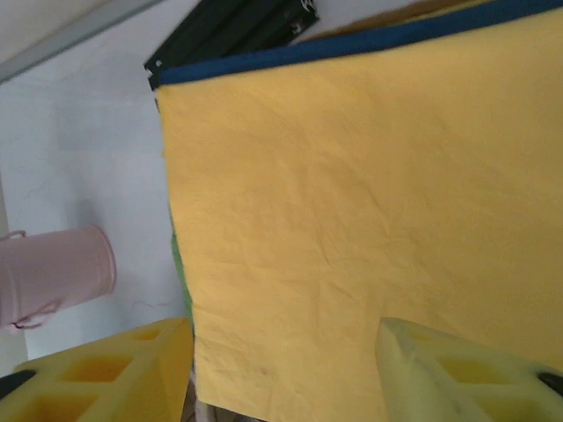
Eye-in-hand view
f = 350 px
Is it false that the pink cup sits left of the photo's centre?
No.

Would shifting the gripper slightly rightward, as seen by the camera, bring it nearer to the pink cup?
No.

